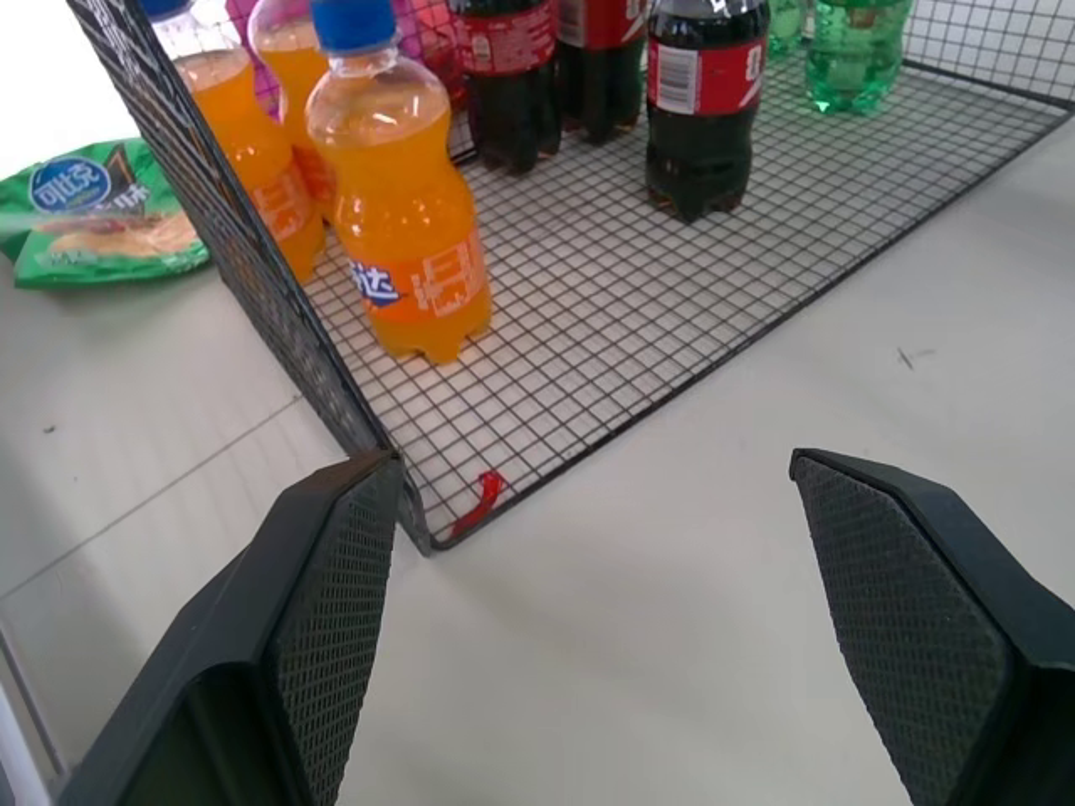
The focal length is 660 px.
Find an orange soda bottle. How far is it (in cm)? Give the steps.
Pixel: (400, 200)
Opposite edges: (335, 192), (451, 164)
Span in the image = √((451 - 335)² + (192 - 164)²) = 119 px
Real span ≈ 4.9 cm
Distance = focal length × real span / span in the image = 660 × 4.9 / 119 = 27.2 cm
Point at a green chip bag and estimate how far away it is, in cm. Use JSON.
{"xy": [94, 214], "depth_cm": 43.0}
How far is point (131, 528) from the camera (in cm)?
28.2
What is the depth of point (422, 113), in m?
0.253
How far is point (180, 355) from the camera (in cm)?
35.9
